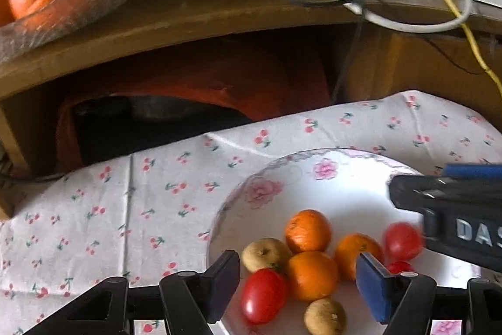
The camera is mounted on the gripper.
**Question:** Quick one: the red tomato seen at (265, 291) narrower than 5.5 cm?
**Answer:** yes

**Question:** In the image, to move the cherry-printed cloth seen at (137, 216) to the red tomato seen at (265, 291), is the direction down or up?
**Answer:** down

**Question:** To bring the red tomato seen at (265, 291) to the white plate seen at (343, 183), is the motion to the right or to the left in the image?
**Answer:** right

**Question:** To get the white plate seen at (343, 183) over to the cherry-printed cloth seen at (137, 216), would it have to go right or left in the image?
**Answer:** left

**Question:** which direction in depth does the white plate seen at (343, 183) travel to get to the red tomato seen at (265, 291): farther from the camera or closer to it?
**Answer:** closer

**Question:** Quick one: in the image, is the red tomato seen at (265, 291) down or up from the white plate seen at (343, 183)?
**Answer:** down

